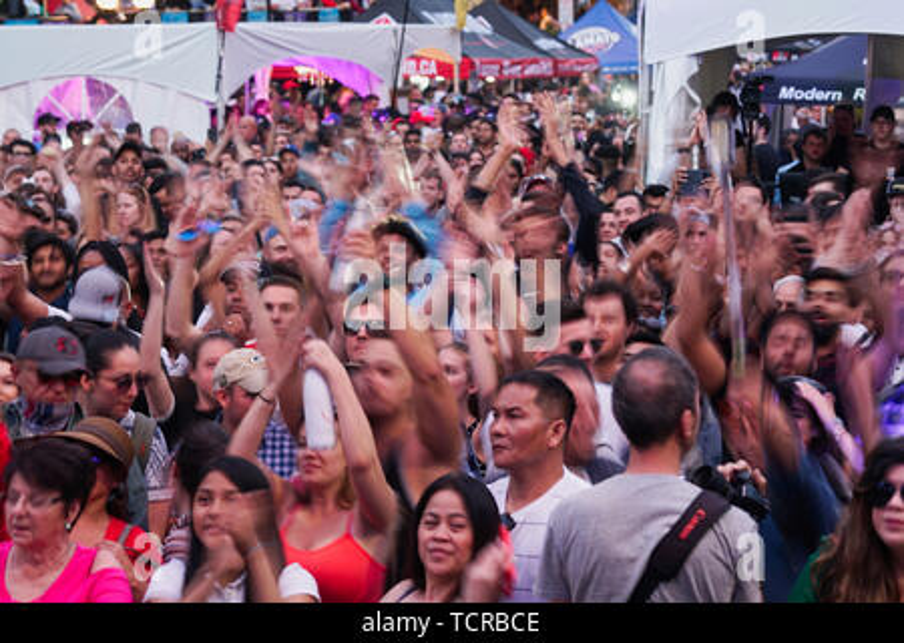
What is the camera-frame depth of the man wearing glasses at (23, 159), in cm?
1193.0
